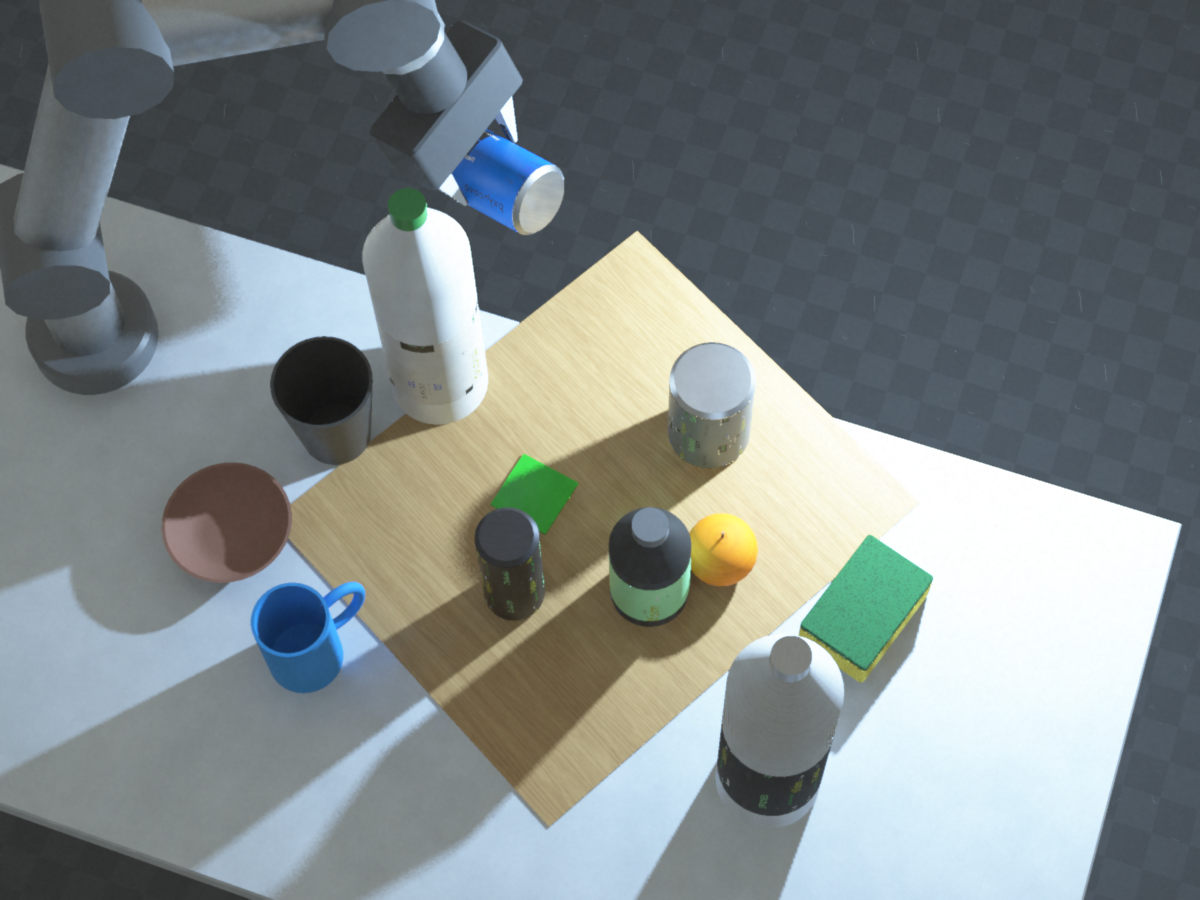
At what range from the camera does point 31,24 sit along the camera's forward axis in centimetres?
291.9

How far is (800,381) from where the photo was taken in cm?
268.2

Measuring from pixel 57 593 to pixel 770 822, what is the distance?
65.2cm

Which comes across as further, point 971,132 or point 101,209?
point 971,132

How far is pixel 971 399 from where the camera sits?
2.67m

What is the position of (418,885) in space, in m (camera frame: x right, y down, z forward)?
(-0.150, 0.359, 1.810)

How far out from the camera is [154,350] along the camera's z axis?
6.603ft

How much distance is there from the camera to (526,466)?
1961 mm

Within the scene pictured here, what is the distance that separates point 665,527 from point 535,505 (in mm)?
201

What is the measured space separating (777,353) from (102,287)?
41.66 inches

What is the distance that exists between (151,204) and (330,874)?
1.24m

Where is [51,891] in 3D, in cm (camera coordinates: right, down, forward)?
(-60.8, 49.0, 243.5)

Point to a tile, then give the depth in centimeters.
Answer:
(535, 492), 195.0 centimeters

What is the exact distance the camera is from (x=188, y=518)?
1.94m

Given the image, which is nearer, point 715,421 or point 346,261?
point 715,421

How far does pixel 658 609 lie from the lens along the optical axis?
1.86 metres

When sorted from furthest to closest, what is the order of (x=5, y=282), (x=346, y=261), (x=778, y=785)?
1. (x=346, y=261)
2. (x=5, y=282)
3. (x=778, y=785)

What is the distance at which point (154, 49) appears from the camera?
1590 millimetres
